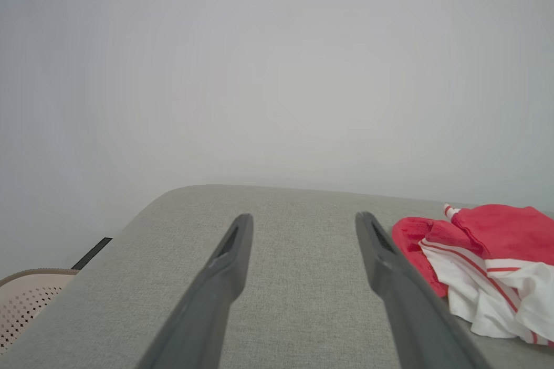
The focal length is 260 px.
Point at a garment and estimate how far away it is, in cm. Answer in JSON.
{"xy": [506, 268], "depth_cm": 25.2}
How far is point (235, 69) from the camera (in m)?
0.548
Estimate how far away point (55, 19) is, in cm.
50.5
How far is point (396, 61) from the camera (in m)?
0.535
